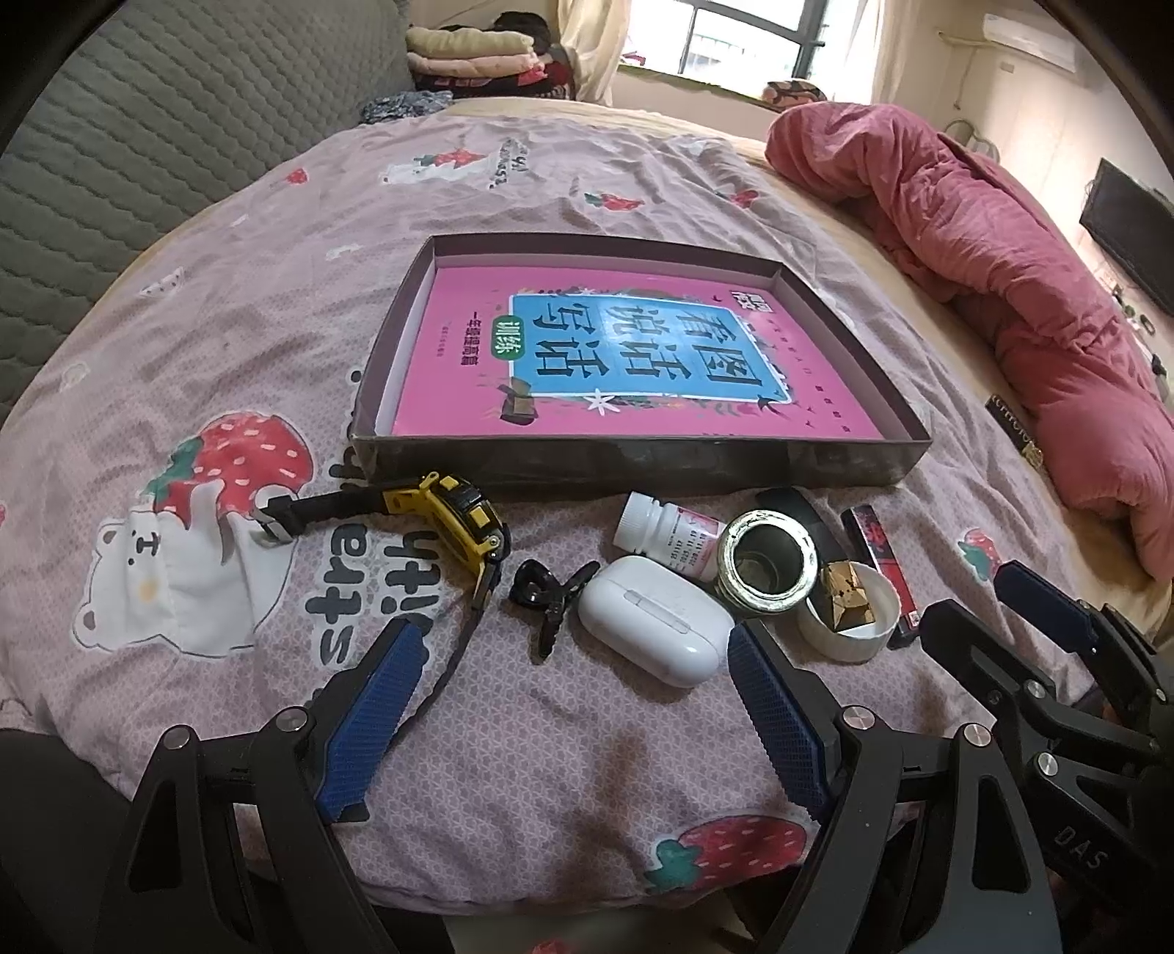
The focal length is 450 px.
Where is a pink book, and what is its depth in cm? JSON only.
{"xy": [632, 353], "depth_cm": 26.2}
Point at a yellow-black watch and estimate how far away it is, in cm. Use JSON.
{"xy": [470, 522], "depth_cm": 15.8}
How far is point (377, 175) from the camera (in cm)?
45.1
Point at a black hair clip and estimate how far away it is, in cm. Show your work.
Pixel: (547, 591)
Edge pixels: (513, 583), (566, 613)
Apparent size = sqrt((566 - 513)^2 + (613 - 583)^2) = 61 px
Physical size ≈ 2.4 cm
Distance = focal length * physical size / apparent size = 450 * 2.4 / 61 = 17.7 cm
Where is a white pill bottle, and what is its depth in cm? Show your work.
Pixel: (661, 529)
Edge pixels: (620, 517), (715, 554)
Apparent size = sqrt((715 - 620)^2 + (554 - 517)^2) = 102 px
Physical size ≈ 4.2 cm
Distance = focal length * physical size / apparent size = 450 * 4.2 / 102 = 18.5 cm
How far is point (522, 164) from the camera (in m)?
0.495
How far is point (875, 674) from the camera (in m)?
0.163
